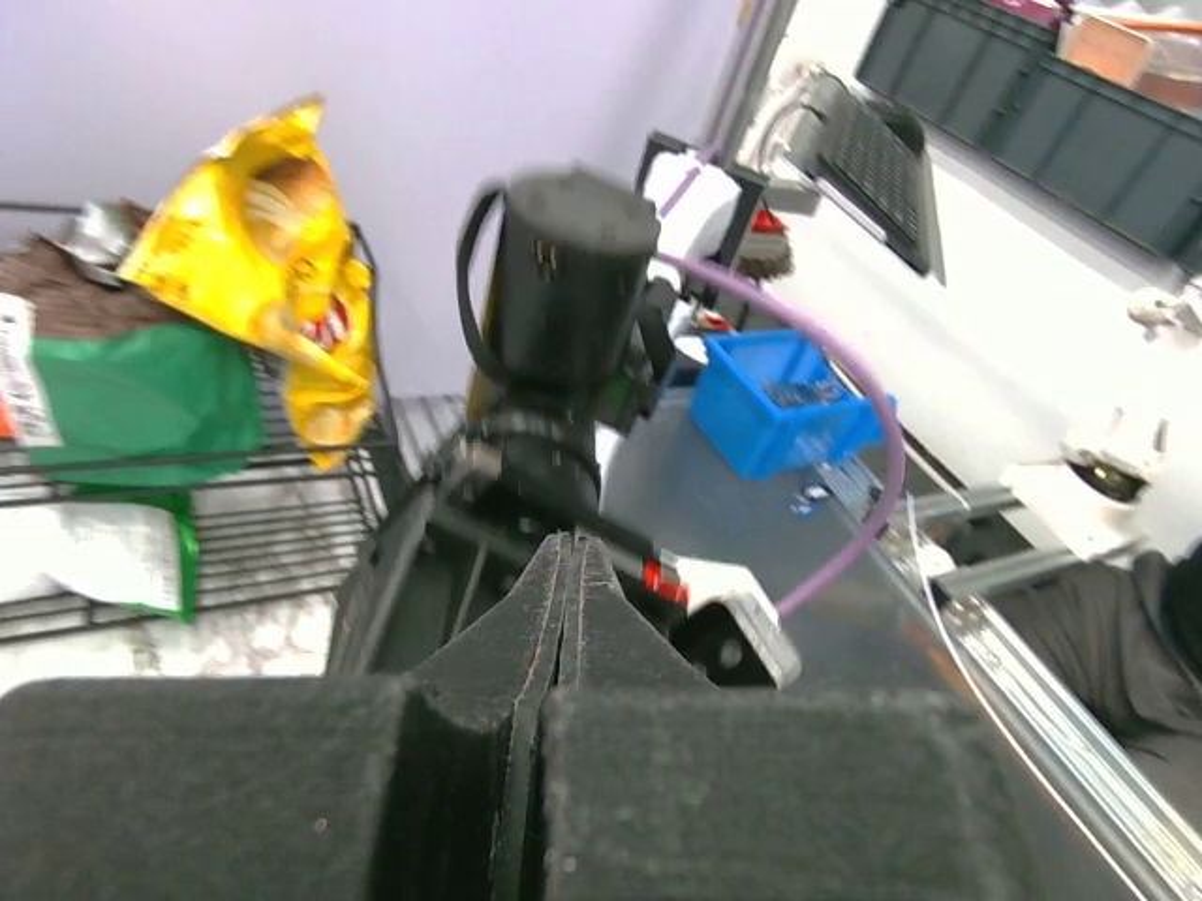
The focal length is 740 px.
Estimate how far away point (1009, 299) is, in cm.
224.6
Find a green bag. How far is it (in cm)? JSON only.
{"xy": [109, 376], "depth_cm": 41.2}
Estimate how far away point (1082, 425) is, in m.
0.95
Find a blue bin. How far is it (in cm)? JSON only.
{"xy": [761, 436], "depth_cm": 84.3}
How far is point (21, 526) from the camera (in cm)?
46.8
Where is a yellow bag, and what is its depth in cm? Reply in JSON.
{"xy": [245, 248], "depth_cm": 44.0}
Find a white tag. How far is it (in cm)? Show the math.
Location: (119, 558)
Endpoints: (114, 603), (128, 503)
Size in pixels = √((128 − 114)² + (603 − 503)²) = 101 px
Real size ≈ 6.9 cm
Depth = focal length × real size / size in pixels = 740 × 6.9 / 101 = 50.6 cm
